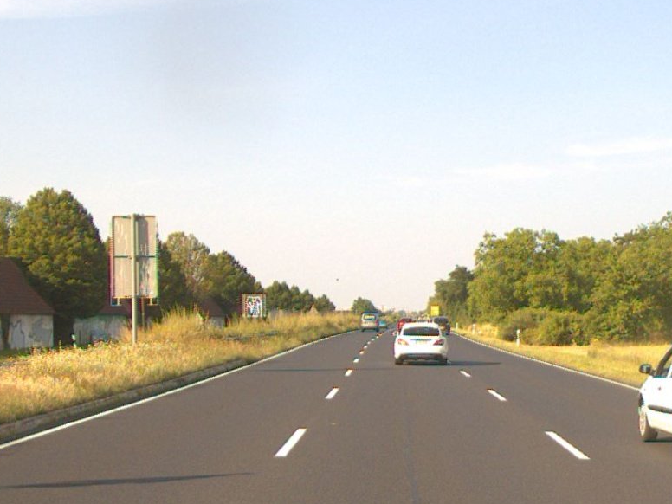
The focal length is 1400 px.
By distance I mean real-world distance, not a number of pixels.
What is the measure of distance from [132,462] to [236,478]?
188 cm

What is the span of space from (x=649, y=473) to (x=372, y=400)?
43.4 ft

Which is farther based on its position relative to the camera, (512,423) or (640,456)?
(512,423)

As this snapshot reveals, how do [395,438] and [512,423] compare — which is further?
[512,423]

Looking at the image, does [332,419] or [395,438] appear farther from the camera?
[332,419]

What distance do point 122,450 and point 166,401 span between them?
10.0m

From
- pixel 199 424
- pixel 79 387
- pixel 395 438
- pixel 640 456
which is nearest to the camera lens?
pixel 640 456

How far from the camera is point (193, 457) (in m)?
16.0

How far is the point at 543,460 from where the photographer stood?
51.7 ft

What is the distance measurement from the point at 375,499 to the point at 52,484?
3296 mm

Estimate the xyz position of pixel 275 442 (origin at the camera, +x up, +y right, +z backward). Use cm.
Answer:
(-232, -76, -1784)

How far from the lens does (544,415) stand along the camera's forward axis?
924 inches

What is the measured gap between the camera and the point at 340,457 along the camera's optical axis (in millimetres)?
15907

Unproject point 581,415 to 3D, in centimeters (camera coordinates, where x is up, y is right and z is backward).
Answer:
(-265, 419, -2357)

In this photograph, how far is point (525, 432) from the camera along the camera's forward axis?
19.5 metres

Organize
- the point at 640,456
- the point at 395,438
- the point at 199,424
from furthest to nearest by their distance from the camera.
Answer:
1. the point at 199,424
2. the point at 395,438
3. the point at 640,456

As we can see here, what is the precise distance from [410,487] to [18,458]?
510 centimetres

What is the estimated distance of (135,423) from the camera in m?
20.9

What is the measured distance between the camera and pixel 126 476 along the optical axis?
14.2 m

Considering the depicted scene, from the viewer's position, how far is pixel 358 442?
58.7 feet

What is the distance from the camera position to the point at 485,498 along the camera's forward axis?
40.1 ft

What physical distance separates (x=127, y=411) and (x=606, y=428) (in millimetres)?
8366

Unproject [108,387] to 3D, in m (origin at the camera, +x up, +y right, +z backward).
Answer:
(-2.37, -4.15, -25.93)
